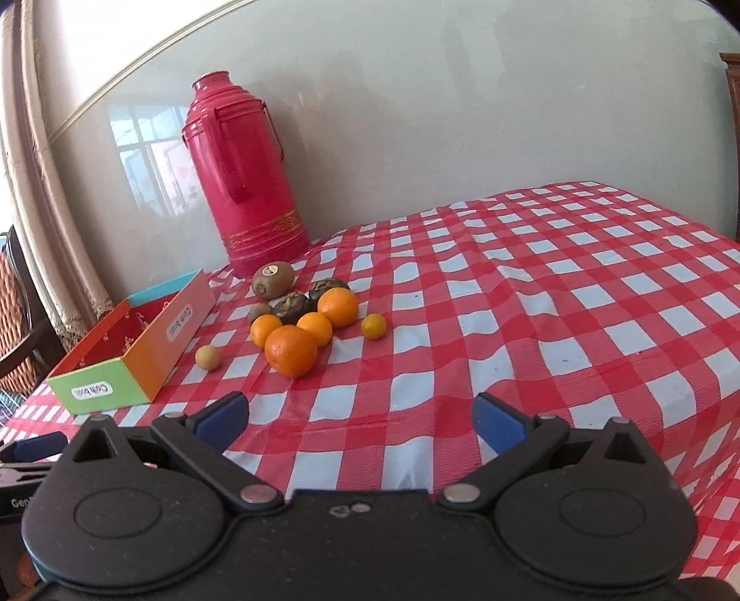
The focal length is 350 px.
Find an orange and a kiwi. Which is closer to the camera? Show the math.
Orange: pixel (291, 351), depth ≈ 25.2 cm
Kiwi: pixel (271, 282), depth ≈ 41.7 cm
Depths: 25.2 < 41.7
Closer: orange
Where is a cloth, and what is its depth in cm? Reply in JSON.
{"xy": [582, 301], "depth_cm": 23.9}
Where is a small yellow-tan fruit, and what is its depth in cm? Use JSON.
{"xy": [206, 355], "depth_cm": 30.7}
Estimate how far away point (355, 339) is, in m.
0.29
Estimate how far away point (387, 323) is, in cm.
30.3
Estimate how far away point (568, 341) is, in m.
0.21
